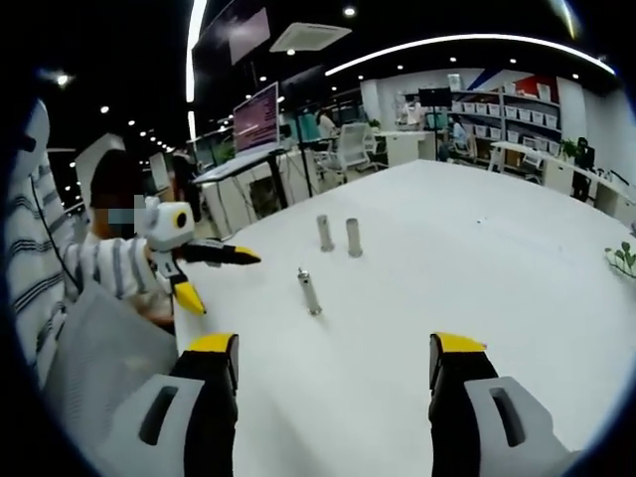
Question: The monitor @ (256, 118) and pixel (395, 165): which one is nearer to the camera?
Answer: Comparing the monitor @ (256, 118) and pixel (395, 165), the smaller distance from the camera belongs to the monitor @ (256, 118).

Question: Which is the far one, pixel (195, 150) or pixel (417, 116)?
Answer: Of pixel (195, 150) and pixel (417, 116), the one farther from the camera is pixel (195, 150).

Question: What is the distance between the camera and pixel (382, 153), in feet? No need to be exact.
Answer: The scene depth at pixel (382, 153) is 11 ft.

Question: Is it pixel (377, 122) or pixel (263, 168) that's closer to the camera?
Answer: When pixel (377, 122) and pixel (263, 168) are compared by distance to the camera, the closer is pixel (263, 168).

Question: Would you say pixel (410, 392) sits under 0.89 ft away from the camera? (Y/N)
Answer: Y.

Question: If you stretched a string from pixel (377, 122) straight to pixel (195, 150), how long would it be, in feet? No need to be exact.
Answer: A string stretched from pixel (377, 122) to pixel (195, 150) would measure 15 ft.

